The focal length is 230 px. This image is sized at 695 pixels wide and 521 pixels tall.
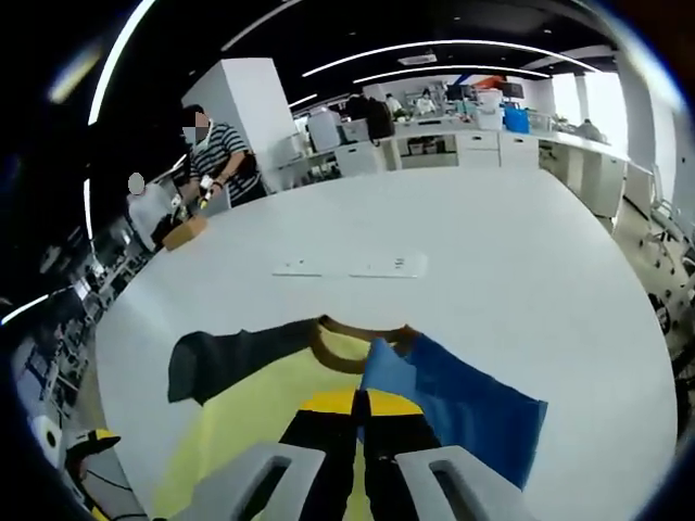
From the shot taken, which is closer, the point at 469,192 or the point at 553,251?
the point at 553,251

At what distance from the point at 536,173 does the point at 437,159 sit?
3631 mm

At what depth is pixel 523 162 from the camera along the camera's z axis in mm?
1421

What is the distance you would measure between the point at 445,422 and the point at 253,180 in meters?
1.595

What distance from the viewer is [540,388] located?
0.161 metres

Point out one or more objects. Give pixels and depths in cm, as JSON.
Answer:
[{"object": "person", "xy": [212, 163], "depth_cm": 113.6}, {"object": "brown collar", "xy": [348, 339], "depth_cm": 27.8}, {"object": "blue-looking sleeve", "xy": [462, 396], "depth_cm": 18.7}]

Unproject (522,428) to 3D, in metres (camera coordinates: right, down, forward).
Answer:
(0.154, 0.136, 0.139)

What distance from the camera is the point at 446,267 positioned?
33.6cm

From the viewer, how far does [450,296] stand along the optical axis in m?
0.292

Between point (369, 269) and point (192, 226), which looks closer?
point (369, 269)

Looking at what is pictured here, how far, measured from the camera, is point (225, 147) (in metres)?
1.109

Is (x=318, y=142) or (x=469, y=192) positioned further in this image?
(x=318, y=142)

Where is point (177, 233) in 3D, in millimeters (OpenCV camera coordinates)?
(-1020, -273, 996)

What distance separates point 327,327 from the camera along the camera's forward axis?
303mm

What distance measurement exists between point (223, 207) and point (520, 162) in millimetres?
2377

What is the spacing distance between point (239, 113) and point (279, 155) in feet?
2.450

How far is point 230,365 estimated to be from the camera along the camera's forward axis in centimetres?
28.8

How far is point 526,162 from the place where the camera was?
1410 millimetres
